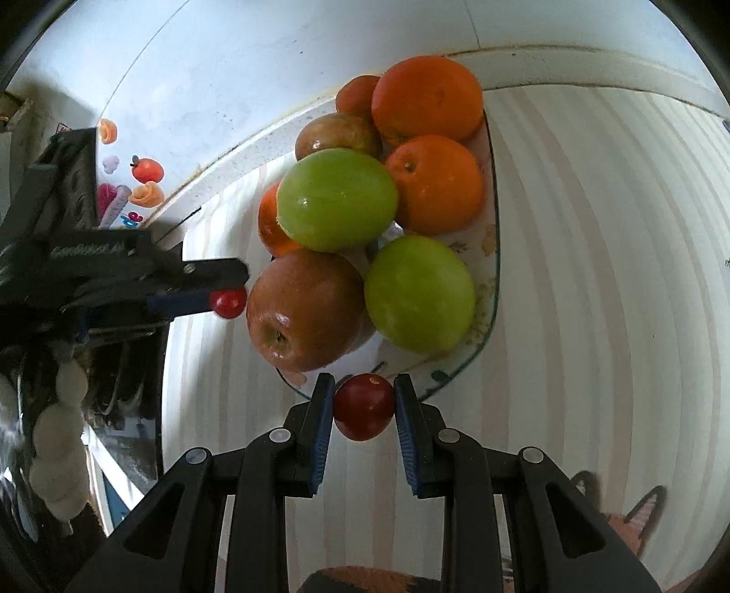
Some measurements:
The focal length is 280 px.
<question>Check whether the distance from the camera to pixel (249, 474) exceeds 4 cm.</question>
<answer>yep</answer>
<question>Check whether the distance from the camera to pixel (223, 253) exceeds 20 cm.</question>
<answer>yep</answer>
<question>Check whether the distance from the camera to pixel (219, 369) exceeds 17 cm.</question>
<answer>yep</answer>
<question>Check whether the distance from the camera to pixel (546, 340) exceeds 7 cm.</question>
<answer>yep</answer>
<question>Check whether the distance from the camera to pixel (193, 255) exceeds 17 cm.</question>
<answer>yep</answer>
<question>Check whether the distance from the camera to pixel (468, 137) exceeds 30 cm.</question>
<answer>nope</answer>
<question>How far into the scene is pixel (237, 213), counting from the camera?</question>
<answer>Estimated at 30.7 cm.</answer>
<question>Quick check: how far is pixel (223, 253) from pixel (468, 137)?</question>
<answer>Approximately 27.7 cm.</answer>
